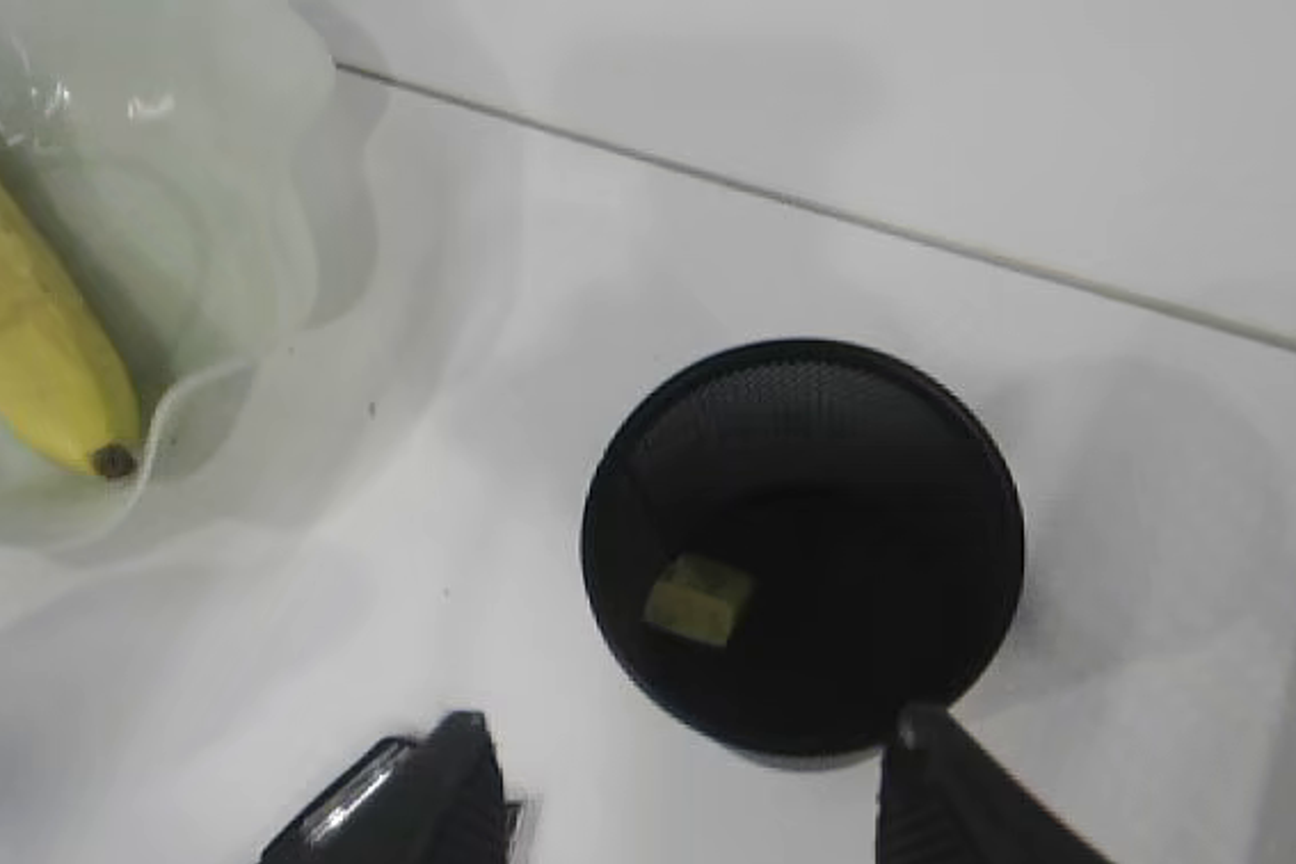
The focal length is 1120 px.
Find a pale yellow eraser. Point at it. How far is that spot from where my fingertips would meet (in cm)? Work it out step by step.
Where the fingertips would meet: pixel (684, 741), depth ≈ 12.1 cm
Pale yellow eraser: pixel (700, 602), depth ≈ 27.9 cm
Ahead = object depth − fingertip depth = 27.9 − 12.1 = 15.8 cm
Right of the fingertips ≈ 0.3 cm
Down from the fingertips ≈ -0.1 cm
Distance = √(ahead² + right² + down²) = √(15.8² + 0.3² + (-0.1)²) = 15.8 cm
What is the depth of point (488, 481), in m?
0.33
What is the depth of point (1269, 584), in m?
0.30
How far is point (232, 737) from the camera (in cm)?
31.6
